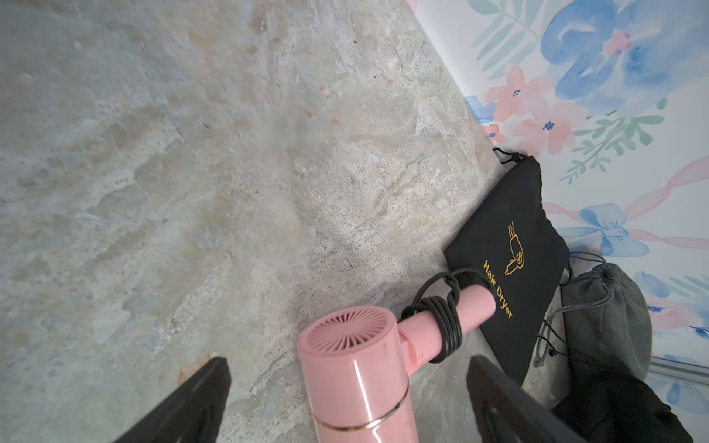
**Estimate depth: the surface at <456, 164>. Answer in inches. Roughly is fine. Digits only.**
12

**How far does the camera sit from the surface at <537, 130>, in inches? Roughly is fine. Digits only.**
14

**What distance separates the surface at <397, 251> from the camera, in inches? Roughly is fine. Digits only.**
10

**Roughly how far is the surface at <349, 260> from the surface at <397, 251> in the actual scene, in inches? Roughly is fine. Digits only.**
2

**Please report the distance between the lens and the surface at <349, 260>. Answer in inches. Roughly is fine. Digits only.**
8

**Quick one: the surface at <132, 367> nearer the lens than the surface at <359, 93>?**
Yes

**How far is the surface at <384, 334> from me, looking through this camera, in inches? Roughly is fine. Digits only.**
6

